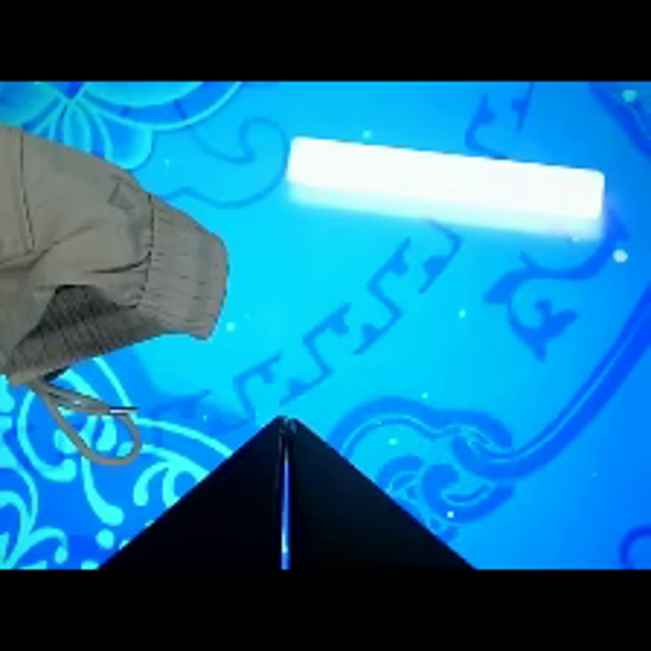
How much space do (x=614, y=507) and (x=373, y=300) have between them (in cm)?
20.3

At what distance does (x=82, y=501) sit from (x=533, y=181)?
37.4 cm

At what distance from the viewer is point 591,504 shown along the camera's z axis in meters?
0.43

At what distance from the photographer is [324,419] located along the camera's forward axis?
44.6 cm

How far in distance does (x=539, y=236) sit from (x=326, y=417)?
0.19 m

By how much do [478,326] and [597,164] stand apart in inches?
5.33

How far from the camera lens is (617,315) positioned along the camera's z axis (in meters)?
0.44

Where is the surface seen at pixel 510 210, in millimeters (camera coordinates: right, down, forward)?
(153, -102, 449)

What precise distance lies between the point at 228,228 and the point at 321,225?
64 millimetres

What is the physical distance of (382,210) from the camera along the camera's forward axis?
0.46 metres

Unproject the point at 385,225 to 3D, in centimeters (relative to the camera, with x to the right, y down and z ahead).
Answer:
(7.0, -9.3, 45.4)

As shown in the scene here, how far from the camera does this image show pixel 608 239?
0.44 m

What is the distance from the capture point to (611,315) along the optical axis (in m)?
0.44

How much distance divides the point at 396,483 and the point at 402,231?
17.0 cm

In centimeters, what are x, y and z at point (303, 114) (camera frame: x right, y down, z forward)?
(1.5, -17.2, 46.3)

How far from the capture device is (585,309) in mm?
439

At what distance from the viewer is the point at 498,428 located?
437mm

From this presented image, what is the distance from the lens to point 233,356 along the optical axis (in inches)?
17.91
